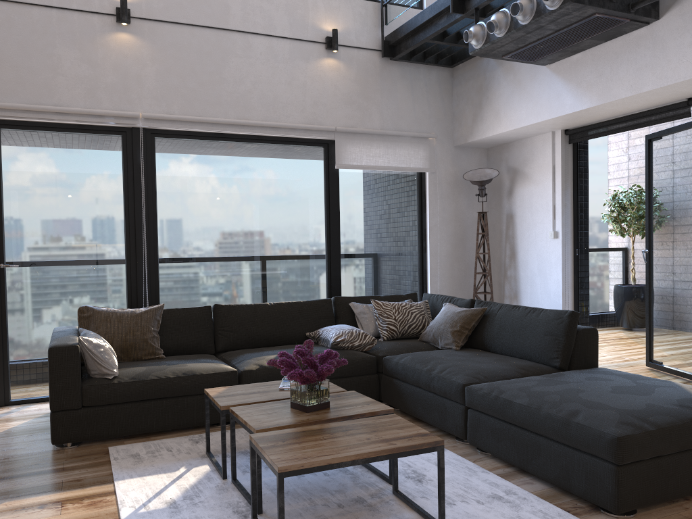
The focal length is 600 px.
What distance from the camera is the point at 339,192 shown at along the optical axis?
5387 mm

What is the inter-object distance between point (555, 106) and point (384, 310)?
2022mm

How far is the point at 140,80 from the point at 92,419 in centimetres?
260

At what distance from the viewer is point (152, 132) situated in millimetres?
4678

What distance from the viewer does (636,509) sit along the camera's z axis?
2432mm

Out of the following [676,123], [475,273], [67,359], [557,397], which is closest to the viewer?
[557,397]

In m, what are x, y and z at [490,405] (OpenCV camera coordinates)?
(0.72, 0.69, 3.00)

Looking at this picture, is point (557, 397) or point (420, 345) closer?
point (557, 397)

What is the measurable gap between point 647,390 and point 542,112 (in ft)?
8.43

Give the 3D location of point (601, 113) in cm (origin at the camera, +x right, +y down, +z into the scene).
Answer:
(189, -115, 443)

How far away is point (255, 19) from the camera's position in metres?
4.95

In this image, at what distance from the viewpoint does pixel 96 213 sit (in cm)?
456

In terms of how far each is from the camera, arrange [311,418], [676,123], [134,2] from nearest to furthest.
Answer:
1. [311,418]
2. [134,2]
3. [676,123]

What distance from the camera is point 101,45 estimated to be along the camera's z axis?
4467 mm

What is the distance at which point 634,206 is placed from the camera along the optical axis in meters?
7.64

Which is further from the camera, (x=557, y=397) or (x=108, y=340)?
(x=108, y=340)

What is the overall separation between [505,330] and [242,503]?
2.13 meters

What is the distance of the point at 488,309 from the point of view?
4216 mm

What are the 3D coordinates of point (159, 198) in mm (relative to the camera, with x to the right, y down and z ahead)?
(-1479, -557, 4744)

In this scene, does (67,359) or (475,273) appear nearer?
(67,359)

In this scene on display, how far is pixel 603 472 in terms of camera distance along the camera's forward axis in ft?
7.78

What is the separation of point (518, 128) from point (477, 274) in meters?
1.40

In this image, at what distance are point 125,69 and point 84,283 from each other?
1.65 meters
